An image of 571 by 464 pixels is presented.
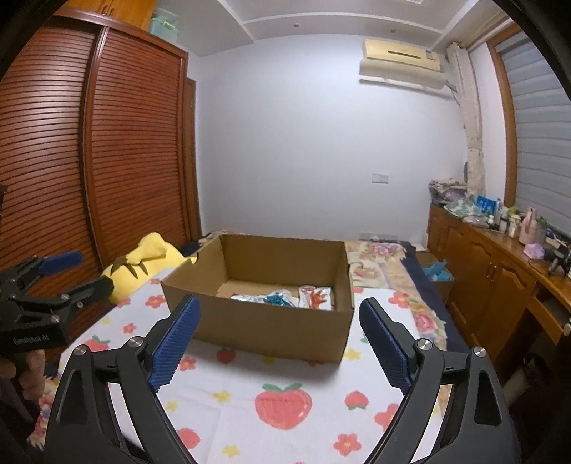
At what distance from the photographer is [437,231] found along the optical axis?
1.701 metres

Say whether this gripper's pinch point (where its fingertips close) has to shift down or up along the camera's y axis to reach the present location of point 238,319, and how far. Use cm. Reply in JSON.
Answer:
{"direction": "down", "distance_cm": 8.4}

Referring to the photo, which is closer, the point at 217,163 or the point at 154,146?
the point at 154,146

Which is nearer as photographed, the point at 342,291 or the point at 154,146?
the point at 342,291

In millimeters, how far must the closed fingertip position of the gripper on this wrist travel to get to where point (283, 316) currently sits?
168

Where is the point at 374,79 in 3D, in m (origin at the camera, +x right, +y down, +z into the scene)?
(0.924, -1.525, 1.590)

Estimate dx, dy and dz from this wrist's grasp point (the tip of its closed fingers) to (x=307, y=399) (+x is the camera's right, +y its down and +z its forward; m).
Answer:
(0.039, 0.196, 0.119)

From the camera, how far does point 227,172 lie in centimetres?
225.1

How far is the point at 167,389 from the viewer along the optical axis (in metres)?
0.246

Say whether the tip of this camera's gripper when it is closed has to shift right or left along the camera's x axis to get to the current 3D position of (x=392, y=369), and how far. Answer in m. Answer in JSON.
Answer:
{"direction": "right", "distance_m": 0.047}

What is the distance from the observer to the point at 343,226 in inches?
85.91

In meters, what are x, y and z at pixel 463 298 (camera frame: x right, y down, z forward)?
(1.348, 0.459, 1.151)

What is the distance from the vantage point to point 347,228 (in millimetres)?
2182

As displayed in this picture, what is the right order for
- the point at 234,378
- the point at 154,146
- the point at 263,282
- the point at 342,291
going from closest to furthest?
the point at 234,378 → the point at 342,291 → the point at 263,282 → the point at 154,146

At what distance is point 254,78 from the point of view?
183.4 centimetres

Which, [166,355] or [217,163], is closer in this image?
[166,355]

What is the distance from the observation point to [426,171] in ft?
5.827

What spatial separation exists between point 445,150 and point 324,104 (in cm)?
132.3

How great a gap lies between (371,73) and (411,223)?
1.559 m

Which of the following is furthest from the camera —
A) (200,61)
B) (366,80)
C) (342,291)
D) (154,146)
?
(200,61)

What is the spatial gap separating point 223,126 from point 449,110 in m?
2.423

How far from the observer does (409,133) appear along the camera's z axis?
5.571 feet

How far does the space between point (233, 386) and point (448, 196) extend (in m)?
2.120

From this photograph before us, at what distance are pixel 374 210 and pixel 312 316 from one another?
2.029m

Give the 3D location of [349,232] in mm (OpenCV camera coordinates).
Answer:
(714, -45, 2191)

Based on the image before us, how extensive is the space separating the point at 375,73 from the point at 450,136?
0.992 metres

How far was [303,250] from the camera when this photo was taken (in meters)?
0.498
